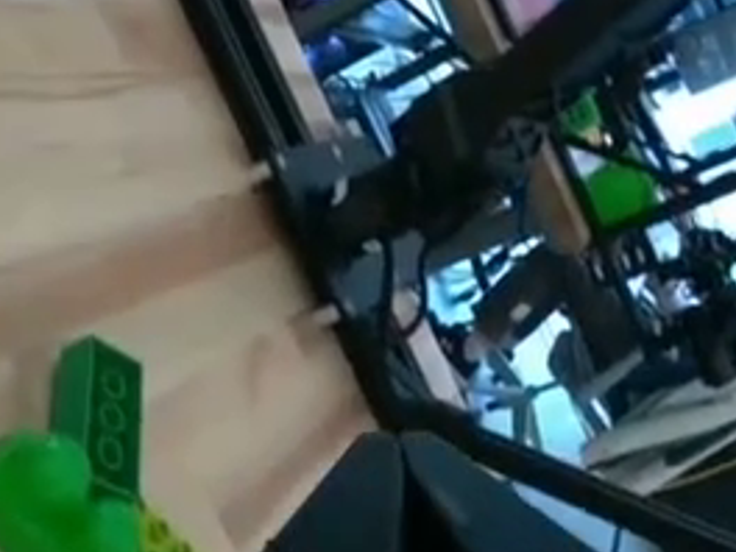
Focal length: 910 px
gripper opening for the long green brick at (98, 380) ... 4 centimeters
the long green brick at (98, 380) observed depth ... 37 centimeters
